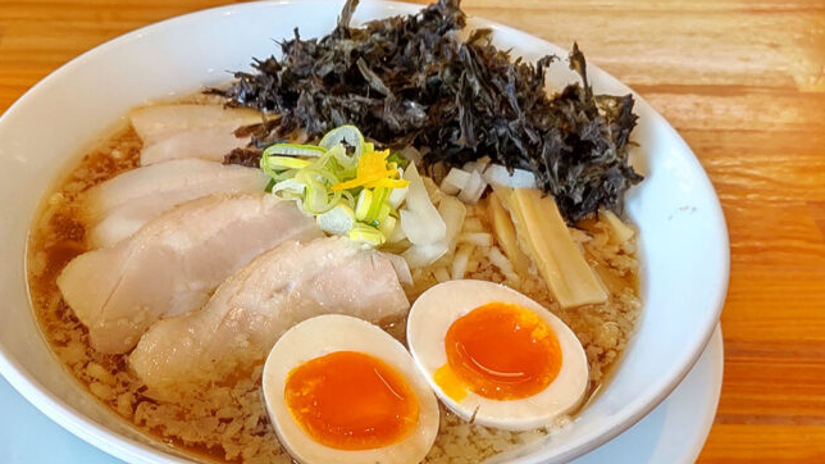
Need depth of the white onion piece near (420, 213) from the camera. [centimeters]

About 33.9 cm.

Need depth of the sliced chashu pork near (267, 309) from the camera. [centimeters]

About 32.8 cm.

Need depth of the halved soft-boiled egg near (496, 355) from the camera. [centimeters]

About 31.7 cm.

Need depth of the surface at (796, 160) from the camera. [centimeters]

About 41.1 cm.

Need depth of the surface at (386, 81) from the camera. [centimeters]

About 37.2 cm.

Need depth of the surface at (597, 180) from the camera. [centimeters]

About 35.6 cm.

